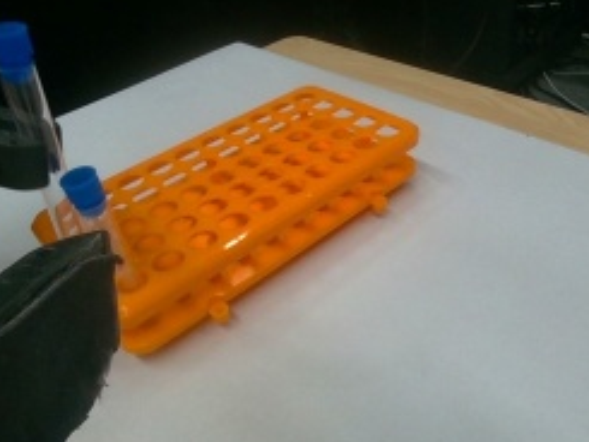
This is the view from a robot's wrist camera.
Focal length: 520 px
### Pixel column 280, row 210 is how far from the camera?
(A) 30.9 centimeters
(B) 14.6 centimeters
A

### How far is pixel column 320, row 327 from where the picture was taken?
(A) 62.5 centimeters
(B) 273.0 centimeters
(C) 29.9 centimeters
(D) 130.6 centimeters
C

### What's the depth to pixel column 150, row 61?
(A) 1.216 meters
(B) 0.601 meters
A

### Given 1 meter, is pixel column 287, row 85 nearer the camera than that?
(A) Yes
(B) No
A

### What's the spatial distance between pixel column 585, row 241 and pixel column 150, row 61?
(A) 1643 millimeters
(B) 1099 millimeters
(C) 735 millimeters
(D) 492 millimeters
B

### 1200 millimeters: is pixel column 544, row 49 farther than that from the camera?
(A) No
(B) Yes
B

